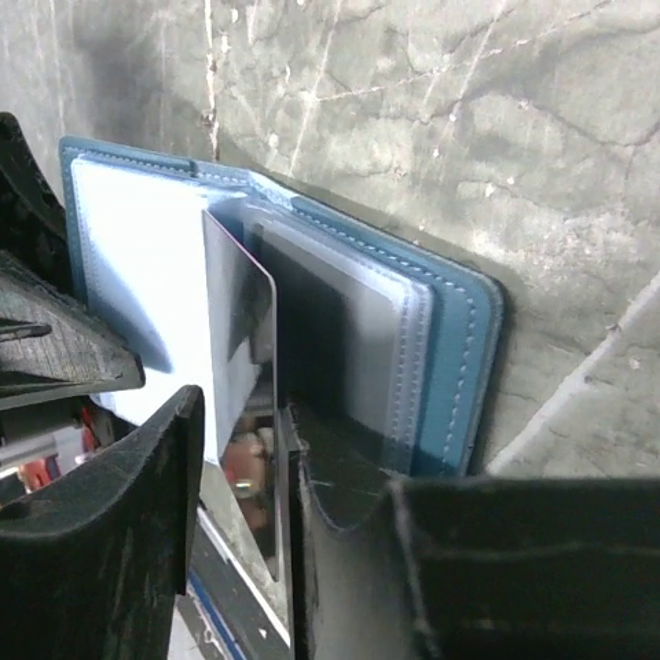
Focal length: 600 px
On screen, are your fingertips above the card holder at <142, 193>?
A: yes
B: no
B
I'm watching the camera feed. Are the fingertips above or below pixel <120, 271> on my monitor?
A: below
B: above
A
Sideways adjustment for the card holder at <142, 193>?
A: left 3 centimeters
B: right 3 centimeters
A
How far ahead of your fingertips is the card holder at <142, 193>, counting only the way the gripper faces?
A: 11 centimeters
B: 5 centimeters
B
